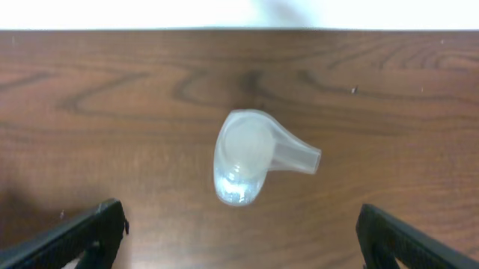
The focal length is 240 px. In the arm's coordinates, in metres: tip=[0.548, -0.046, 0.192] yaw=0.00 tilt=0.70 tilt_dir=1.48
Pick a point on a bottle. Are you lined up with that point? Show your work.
Bottle: at (258, 149)
Going straight down, the gripper lands at: (225, 207)
Offset right in the image ≈ 0.014 m
Offset up in the image ≈ 0.036 m
Image right, in the arm's axes = (cos(yaw), sin(yaw)) = (cos(0.00), sin(0.00)) = (1.000, 0.000)
Image up, in the arm's axes = (-sin(yaw), cos(yaw)) = (0.000, 1.000)
Move = offset right × image right + offset up × image up = 0.014 × (1.000, 0.000) + 0.036 × (0.000, 1.000) = (0.014, 0.036) m
New position = tip + move = (0.548, -0.046) + (0.014, 0.036) = (0.562, -0.010) m
Length of the move = √(0.014² + 0.036²) = 0.039 m
Lined up (within 0.02 m)? 0.039 ≥ 0.02, so no
